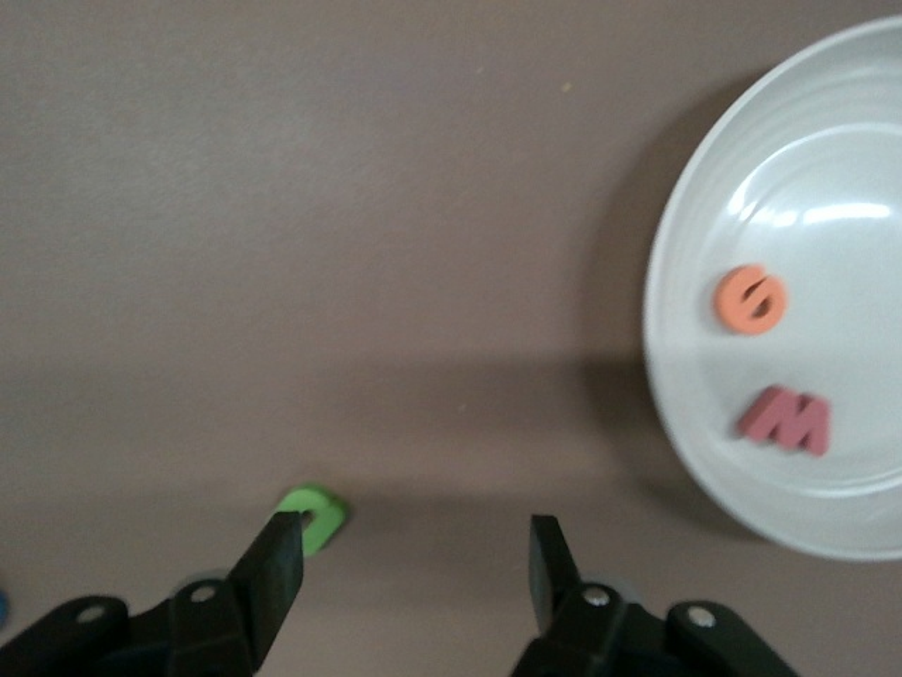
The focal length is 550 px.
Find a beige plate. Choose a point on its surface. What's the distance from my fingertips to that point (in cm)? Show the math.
Where the fingertips would meet: pixel (418, 539), depth ≈ 16.4 cm
Beige plate: pixel (846, 254), depth ≈ 21.7 cm
Ahead = object depth − fingertip depth = 21.7 − 16.4 = 5.3 cm
Right of the fingertips ≈ 16.8 cm
Down from the fingertips ≈ -9.4 cm
Straight-line distance = √(ahead² + right² + down²) = √(5.3² + 16.8² + (-9.4)²) = 20.0 cm
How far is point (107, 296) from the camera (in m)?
0.207
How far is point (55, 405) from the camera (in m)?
0.210
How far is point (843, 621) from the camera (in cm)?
24.4
